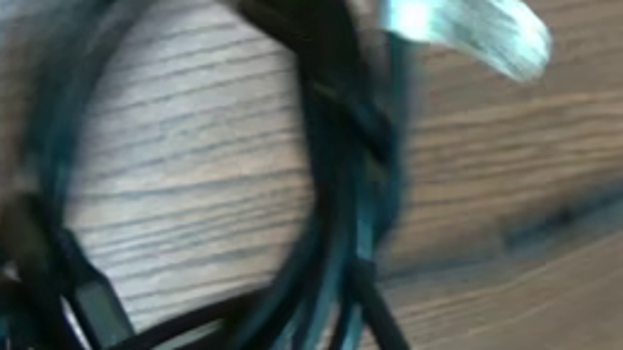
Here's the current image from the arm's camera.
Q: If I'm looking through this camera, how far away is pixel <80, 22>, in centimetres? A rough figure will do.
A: 31 centimetres or so.
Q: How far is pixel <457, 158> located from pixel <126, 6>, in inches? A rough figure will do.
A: That's roughly 6 inches.
